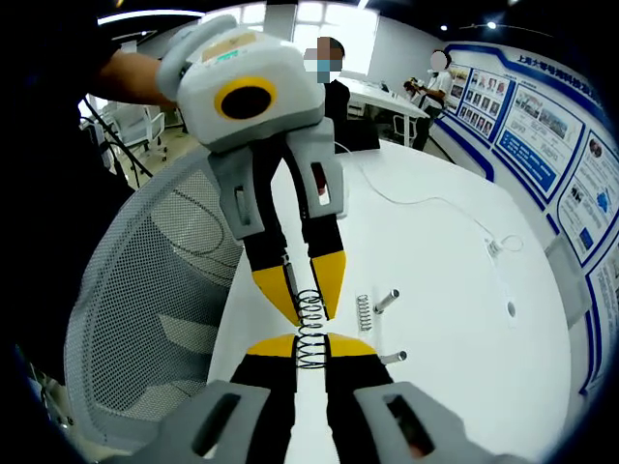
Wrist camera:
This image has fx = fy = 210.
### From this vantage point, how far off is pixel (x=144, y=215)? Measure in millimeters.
191 mm

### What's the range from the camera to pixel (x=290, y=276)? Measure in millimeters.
134 mm

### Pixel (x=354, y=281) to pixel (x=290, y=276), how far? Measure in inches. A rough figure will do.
8 in

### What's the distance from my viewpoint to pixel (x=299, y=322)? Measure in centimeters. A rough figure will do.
13 cm

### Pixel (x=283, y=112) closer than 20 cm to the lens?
yep

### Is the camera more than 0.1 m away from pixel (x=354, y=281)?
yep

